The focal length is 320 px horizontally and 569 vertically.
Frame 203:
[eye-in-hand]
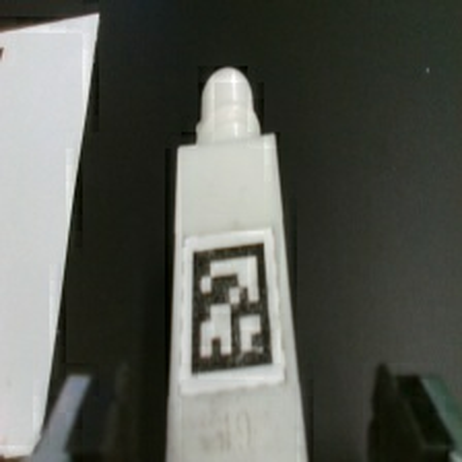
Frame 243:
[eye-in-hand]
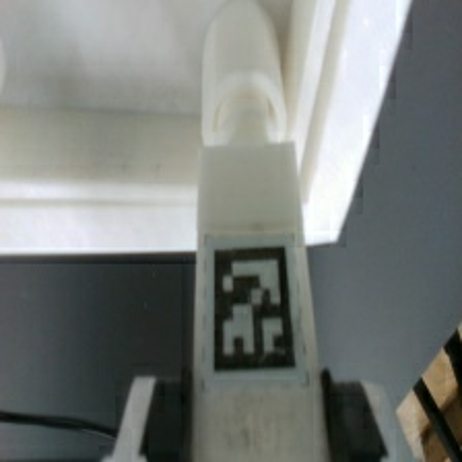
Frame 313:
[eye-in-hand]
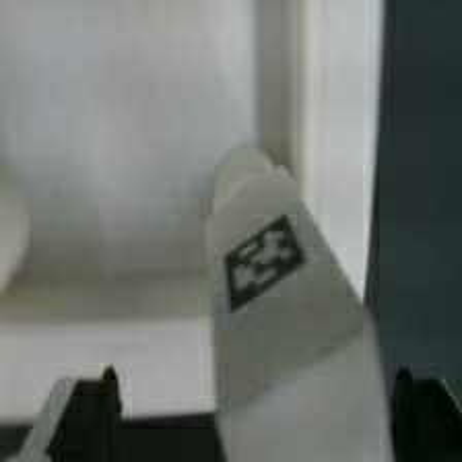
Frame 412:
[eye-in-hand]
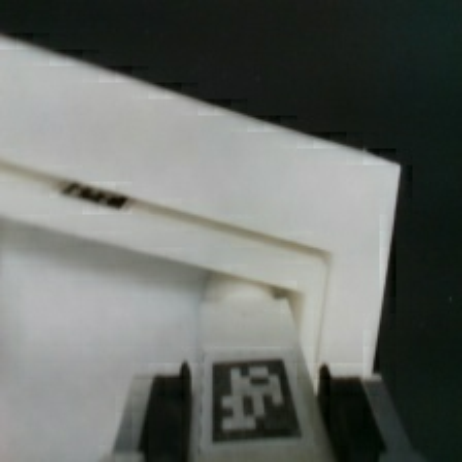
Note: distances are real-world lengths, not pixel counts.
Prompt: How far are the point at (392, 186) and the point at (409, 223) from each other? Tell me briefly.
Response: Best guess: 0.037 metres.

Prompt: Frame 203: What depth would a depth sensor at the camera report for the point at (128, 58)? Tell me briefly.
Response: Close to 0.165 metres.

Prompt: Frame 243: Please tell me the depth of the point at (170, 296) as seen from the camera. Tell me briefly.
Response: Roughly 0.233 metres.

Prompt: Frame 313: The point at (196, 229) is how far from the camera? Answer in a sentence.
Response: It's roughly 0.154 metres from the lens.

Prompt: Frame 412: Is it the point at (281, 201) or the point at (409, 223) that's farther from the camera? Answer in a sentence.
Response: The point at (409, 223) is further away.

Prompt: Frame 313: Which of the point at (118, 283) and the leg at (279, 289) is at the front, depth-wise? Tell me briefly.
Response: The leg at (279, 289), it seems.

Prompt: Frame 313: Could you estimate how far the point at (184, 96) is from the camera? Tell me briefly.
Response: Somewhere near 0.142 metres.

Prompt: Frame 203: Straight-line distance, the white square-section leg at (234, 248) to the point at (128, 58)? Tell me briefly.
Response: Best guess: 0.107 metres.

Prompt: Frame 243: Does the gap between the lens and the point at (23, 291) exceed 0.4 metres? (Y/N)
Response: N

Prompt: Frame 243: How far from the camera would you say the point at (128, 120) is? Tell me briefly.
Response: Roughly 0.152 metres from the viewpoint.

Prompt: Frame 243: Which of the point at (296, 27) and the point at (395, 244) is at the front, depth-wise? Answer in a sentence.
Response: The point at (296, 27) is closest.

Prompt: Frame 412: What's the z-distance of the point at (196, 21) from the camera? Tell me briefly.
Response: About 0.127 metres.

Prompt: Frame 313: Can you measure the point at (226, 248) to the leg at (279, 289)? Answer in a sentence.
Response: I get 0.028 metres.

